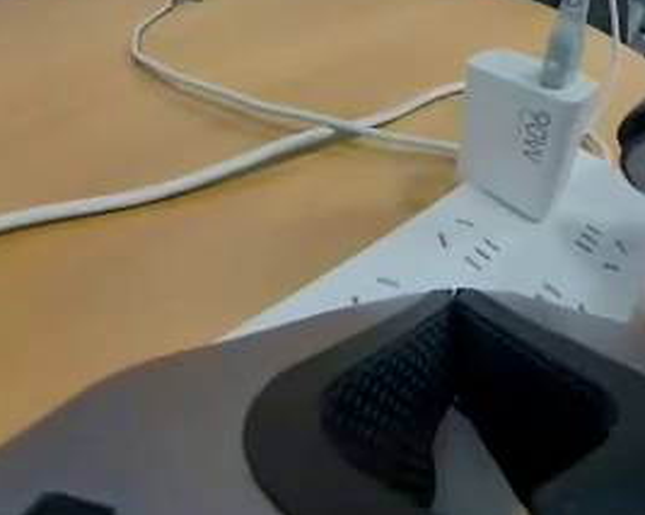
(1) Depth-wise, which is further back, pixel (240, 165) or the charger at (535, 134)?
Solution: Pixel (240, 165).
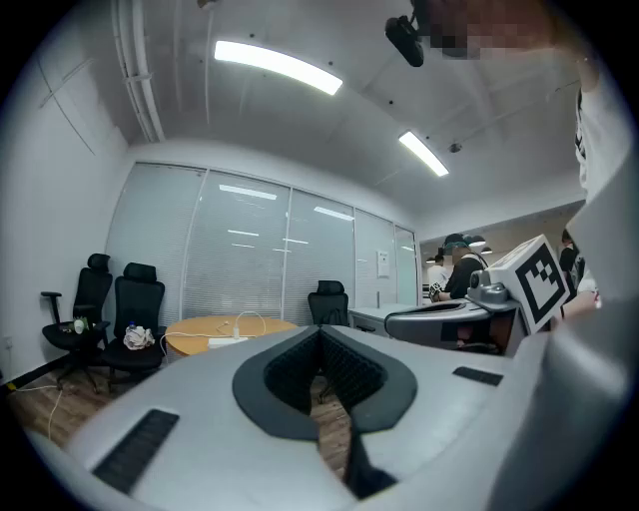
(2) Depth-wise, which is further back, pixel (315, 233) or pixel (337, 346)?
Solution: Pixel (315, 233).
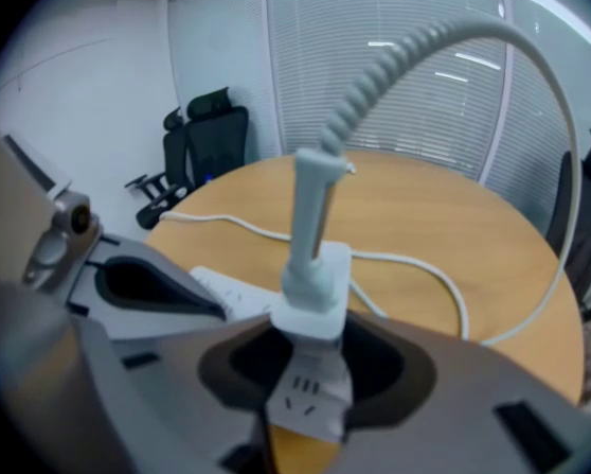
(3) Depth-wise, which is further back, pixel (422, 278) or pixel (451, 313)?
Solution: Pixel (422, 278).
